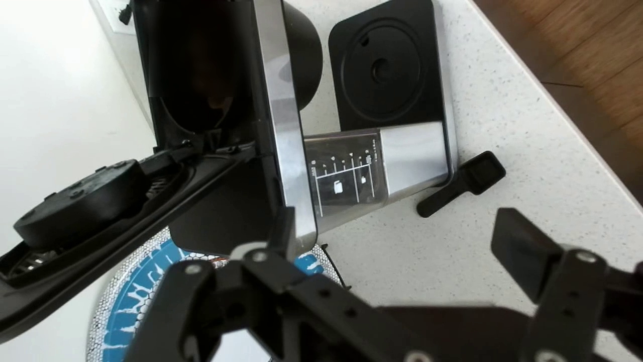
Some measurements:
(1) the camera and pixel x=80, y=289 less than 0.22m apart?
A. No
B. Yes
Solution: B
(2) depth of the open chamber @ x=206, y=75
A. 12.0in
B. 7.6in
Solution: A
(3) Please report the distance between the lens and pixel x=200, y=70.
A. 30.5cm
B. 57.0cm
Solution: A
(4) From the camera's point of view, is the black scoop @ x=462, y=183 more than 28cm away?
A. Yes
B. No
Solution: A
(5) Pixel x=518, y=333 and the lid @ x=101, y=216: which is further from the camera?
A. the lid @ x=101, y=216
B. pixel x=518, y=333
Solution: A
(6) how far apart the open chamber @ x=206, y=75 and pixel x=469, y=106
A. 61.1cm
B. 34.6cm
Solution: B
